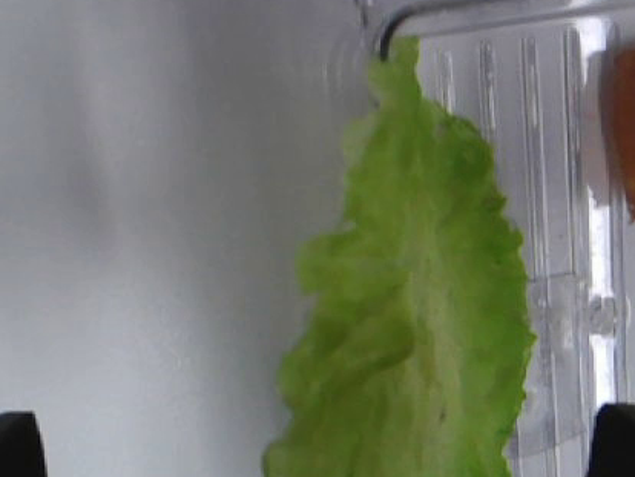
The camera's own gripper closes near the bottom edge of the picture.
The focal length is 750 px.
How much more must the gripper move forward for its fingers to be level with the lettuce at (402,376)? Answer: 16 millimetres
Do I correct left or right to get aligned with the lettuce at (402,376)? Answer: right
